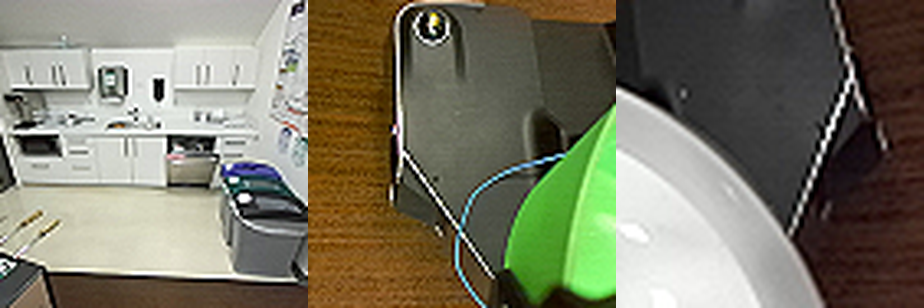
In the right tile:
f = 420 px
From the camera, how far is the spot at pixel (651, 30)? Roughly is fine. 48 cm
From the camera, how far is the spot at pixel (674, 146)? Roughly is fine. 13 cm
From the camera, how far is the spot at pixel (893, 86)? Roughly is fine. 58 cm
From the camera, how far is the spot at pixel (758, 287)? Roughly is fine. 14 cm
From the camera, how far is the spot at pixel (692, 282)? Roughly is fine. 15 cm
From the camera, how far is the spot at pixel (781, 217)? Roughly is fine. 40 cm
